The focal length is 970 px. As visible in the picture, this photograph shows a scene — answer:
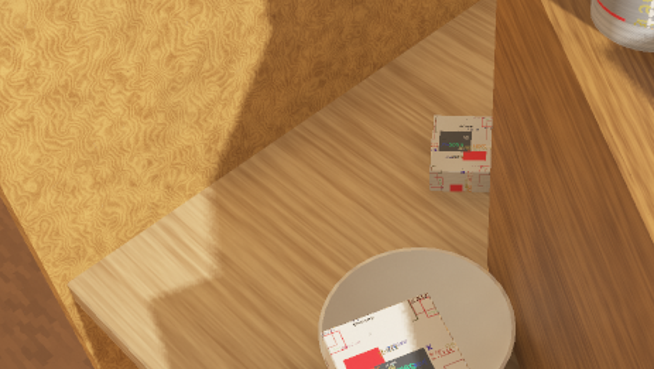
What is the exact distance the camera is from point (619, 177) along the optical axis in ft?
1.434

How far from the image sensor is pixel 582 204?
50.5 cm

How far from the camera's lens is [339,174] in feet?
3.051

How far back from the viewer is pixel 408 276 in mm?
803

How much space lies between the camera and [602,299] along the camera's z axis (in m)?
0.497
